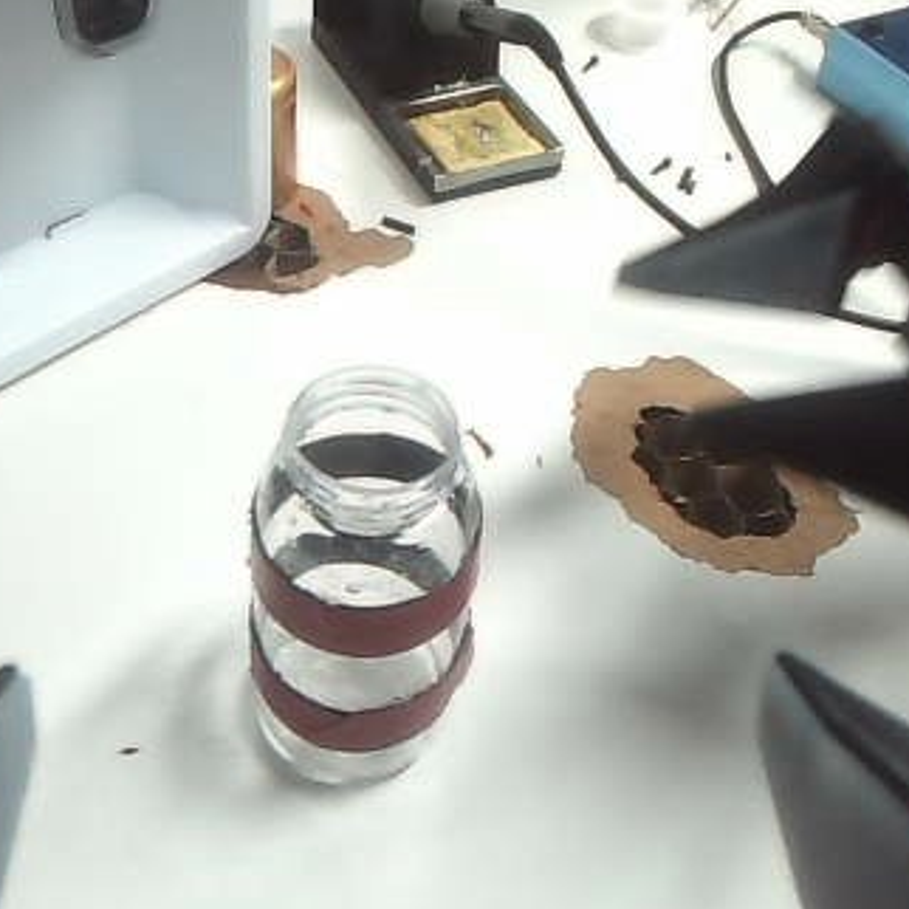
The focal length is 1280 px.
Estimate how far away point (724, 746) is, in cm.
41.2
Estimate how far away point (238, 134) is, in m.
0.526
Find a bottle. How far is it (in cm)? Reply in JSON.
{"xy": [368, 512], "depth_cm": 32.6}
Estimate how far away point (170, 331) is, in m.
0.529
